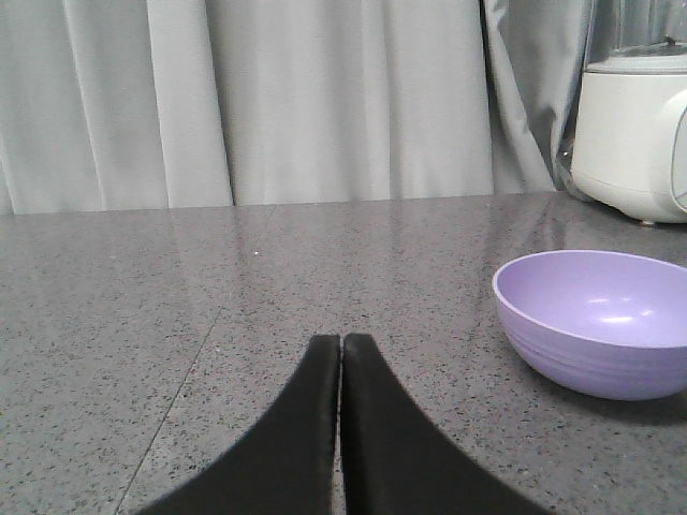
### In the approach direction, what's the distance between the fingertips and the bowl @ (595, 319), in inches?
8.7 in

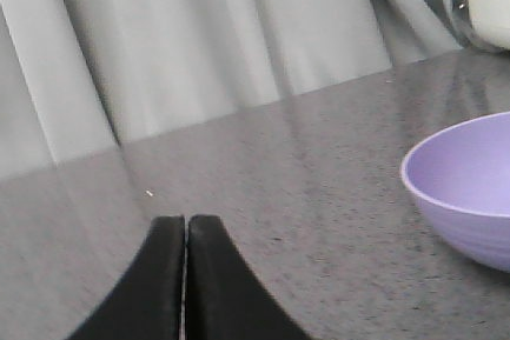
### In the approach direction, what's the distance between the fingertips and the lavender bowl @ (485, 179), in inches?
8.6 in

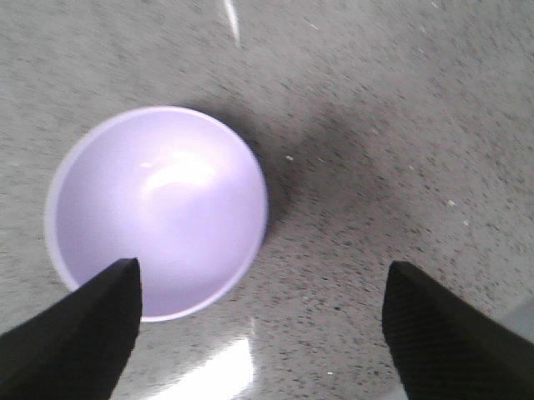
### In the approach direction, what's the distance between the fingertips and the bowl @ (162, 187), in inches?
6.2 in

